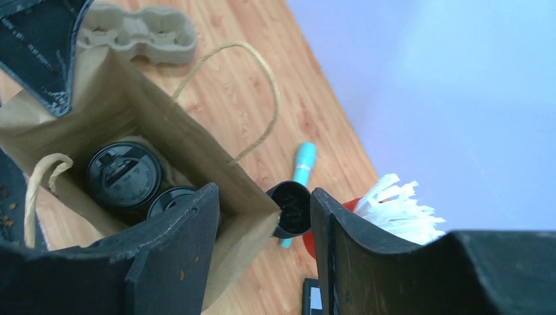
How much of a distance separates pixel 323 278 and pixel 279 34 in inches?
31.05

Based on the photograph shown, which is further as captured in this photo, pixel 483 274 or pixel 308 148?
pixel 308 148

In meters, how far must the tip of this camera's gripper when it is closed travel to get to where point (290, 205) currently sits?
0.371

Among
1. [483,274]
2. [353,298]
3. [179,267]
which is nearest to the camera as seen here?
[483,274]

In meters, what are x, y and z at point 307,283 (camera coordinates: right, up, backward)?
(0.062, -0.243, -0.533)

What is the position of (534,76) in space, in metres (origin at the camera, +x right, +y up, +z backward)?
(0.445, 0.136, -0.479)

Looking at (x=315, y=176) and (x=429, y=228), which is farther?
(x=315, y=176)

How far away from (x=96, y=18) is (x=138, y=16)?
0.069 metres

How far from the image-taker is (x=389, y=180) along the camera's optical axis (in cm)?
44.9

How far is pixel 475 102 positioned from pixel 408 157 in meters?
0.192

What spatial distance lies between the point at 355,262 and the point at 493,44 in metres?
0.630

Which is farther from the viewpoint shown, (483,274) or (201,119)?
(201,119)

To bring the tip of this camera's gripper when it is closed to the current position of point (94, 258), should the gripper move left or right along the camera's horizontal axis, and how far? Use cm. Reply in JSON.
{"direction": "left", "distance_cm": 2.6}

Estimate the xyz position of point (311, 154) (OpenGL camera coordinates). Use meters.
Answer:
(0.080, 0.003, -0.627)

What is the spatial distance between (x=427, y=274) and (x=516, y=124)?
64.2cm

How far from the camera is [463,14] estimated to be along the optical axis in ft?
1.750

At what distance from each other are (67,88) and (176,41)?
0.383 meters

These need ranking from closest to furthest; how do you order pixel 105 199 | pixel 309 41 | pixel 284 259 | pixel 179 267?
1. pixel 179 267
2. pixel 105 199
3. pixel 284 259
4. pixel 309 41

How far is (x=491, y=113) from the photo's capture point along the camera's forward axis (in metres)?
0.539

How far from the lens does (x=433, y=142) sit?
63.8cm

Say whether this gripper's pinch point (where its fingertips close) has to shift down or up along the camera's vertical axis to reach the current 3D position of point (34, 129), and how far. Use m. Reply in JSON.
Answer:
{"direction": "up", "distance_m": 0.040}

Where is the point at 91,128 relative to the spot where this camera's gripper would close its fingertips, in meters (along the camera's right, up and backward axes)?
(-0.195, 0.048, -0.156)

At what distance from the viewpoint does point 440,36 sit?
572mm

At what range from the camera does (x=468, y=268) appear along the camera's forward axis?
0.104 feet

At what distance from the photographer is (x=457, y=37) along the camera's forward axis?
1.804 ft

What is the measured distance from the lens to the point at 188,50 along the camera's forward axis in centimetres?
53.1

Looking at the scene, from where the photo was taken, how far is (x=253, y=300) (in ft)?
1.618
